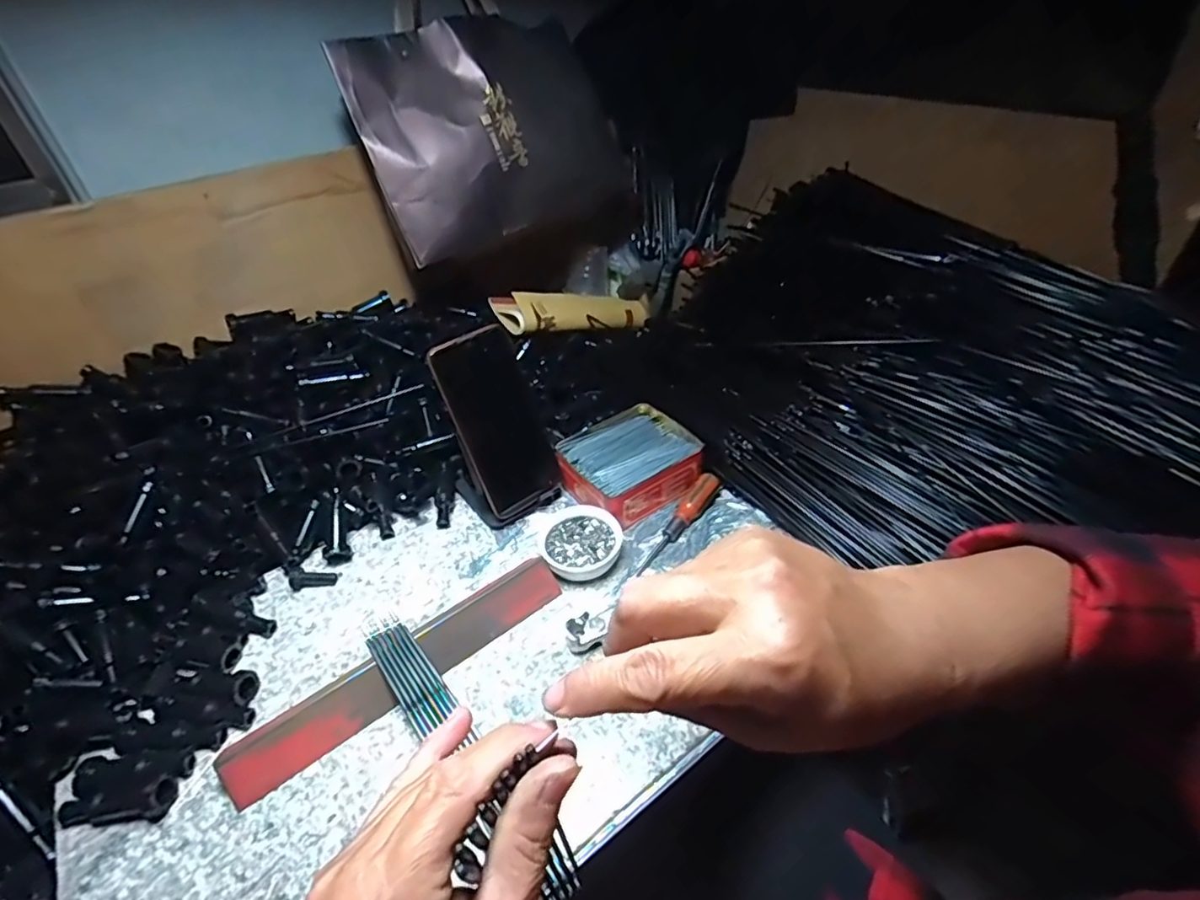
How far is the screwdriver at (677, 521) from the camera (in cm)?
53.5
